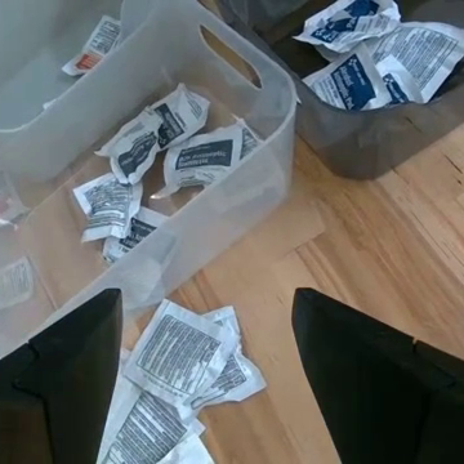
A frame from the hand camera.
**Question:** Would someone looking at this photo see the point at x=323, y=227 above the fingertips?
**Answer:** Yes.

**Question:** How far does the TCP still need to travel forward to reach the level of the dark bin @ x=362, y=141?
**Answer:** The dark bin @ x=362, y=141 is 10.7 centimetres ahead.

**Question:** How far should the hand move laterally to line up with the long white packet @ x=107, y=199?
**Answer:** For the long white packet @ x=107, y=199: 5.5 centimetres left.

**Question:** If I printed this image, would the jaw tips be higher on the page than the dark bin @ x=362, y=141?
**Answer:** No.

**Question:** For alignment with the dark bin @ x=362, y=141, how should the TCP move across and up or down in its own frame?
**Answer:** The alignment correction needed for the dark bin @ x=362, y=141 in the gripper's frame is 7.9 centimetres right and 2.7 centimetres up.

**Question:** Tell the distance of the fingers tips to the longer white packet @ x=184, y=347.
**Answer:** Roughly 13.3 centimetres.

